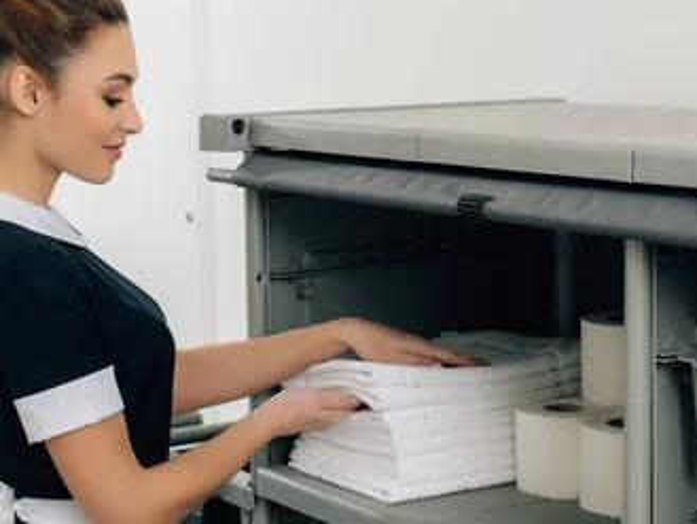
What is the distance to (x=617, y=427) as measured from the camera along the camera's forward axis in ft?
5.02

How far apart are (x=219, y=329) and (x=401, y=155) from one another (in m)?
1.51

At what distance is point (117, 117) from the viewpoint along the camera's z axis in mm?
1680

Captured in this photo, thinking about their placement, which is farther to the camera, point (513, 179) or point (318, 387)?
point (318, 387)

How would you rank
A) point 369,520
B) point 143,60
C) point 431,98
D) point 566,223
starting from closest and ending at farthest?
point 566,223
point 369,520
point 431,98
point 143,60

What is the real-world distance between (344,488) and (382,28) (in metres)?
0.98

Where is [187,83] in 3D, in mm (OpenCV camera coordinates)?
(-317, -350, 3012)

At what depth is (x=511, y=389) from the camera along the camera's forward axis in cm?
172

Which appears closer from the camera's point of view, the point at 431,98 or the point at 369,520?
the point at 369,520

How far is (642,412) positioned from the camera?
51.0 inches

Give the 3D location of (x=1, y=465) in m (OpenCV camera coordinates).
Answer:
(-0.39, 0.23, 1.72)

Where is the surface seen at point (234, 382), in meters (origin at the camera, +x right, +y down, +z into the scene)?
(-0.14, 0.14, 1.84)

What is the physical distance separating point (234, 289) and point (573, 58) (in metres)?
1.05

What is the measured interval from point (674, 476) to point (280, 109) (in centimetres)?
152

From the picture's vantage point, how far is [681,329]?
4.29 ft

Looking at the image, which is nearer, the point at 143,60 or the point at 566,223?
the point at 566,223

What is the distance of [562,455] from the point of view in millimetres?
1623

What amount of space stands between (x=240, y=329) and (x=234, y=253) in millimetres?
151

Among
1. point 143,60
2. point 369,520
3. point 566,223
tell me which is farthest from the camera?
point 143,60

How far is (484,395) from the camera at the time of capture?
171cm

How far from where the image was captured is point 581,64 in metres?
2.09

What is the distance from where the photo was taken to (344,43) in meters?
2.55

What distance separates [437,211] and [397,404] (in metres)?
0.27
